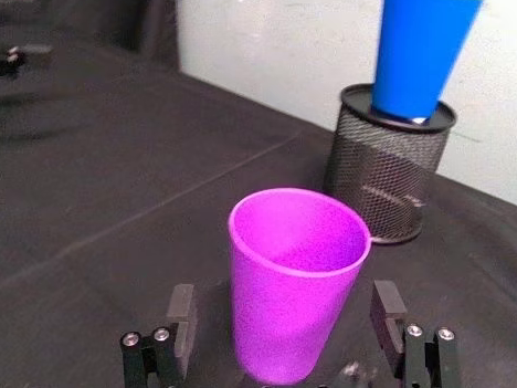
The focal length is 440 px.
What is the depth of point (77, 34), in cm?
75.4
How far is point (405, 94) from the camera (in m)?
0.291
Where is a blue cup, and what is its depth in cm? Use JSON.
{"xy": [425, 23], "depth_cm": 26.5}
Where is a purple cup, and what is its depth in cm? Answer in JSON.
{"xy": [301, 247], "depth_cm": 23.3}
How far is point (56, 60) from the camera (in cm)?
62.4
